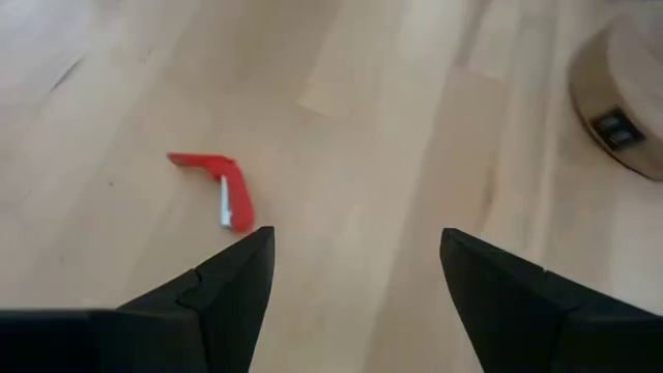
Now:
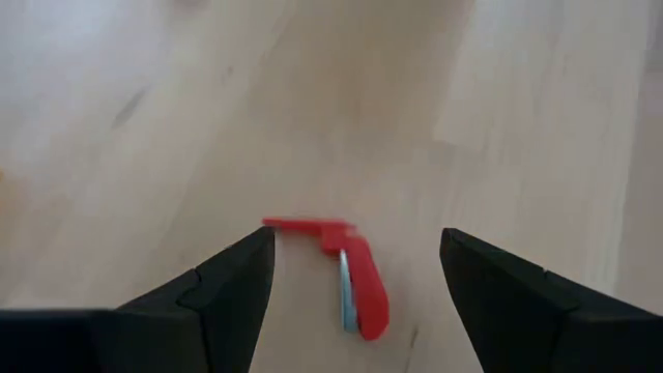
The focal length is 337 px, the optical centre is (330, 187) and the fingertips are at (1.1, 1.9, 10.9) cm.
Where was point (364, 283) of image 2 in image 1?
[237, 198]
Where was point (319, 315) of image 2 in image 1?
[207, 220]
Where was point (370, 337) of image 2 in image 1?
[239, 229]
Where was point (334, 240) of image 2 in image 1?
[216, 169]
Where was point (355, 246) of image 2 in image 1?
[232, 173]
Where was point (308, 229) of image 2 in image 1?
[197, 161]
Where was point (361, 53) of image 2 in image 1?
[251, 40]
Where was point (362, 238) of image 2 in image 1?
[237, 168]
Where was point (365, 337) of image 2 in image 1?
[235, 230]
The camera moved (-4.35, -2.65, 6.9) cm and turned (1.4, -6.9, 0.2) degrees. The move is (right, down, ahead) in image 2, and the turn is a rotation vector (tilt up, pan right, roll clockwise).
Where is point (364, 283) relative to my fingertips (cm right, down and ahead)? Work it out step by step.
In image 1: (237, 198)
Lens distortion: small
Corrected for the turn = (237, 198) rotated by (-1.4, 6.9, -0.2) degrees = (279, 206)
Disparity in x = 279 − 364 = -85 px
Pixels from centre = 279 − 330 = -51 px
Depth = (focal length × move right − pixels from centre × move ahead) ÷ disparity = (337 × (-4.35) − (-51) × 6.9) ÷ (-85) = (-1465.95 − (-351.9)) ÷ (-85) = -1114.05 ÷ (-85) = 13.1 cm
Right of the camera = (x − centre x) × depth ÷ focal length = (364 − 330) × 13.1 ÷ 337 = 1.3 cm
Down from the camera = (y − centre y) × depth ÷ focal length = (283 − 187) × 13.1 ÷ 337 = 3.7 cm
From the fingertips = (right, down, depth) − fingertips = (1.3, 3.7, 13.1) − (1.1, 1.9, 10.9) = (0.2, 1.8, 2.2) cm
Between the fingers? no
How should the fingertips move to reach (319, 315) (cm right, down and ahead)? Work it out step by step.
In image 1: (207, 220)
Lens distortion: small
Corrected for the turn = (207, 220) rotated by (-1.4, 6.9, -0.2) degrees = (251, 227)
Disparity in y = 227 − 315 = -88 px
Pixels from centre = 227 − 187 = 40 px
Depth = (focal length × move down − pixels from centre × move ahead) ÷ disparity = (337 × (-2.65) − 40 × 6.9) ÷ (-88) = (-893.05 − 276) ÷ (-88) = -1169.05 ÷ (-88) = 13.3 cm
Right of the camera = (x − centre x) × depth ÷ focal length = (319 − 330) × 13.3 ÷ 337 = -0.4 cm
Down from the camera = (y − centre y) × depth ÷ focal length = (315 − 187) × 13.3 ÷ 337 = 5.1 cm
From the fingertips = (right, down, depth) − fingertips = (-0.4, 5.1, 13.3) − (1.1, 1.9, 10.9) = (-1.5, 3.2, 2.4) cm
Between the fingers? no
